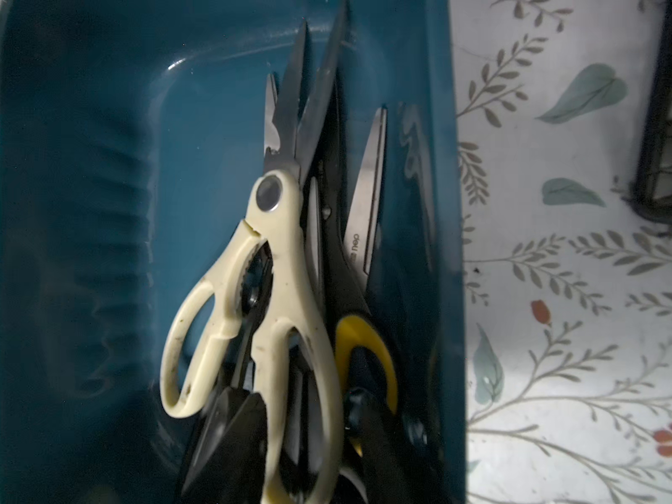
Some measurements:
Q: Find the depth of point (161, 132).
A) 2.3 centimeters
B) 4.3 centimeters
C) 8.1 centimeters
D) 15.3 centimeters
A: D
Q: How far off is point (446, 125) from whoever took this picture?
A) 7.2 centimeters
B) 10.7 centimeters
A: A
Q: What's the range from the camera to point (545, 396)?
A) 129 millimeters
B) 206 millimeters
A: A
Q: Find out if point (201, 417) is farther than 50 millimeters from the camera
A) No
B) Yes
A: B
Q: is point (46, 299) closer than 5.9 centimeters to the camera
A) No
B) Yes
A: A
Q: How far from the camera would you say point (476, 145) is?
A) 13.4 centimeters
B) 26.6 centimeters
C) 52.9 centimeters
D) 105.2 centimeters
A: A
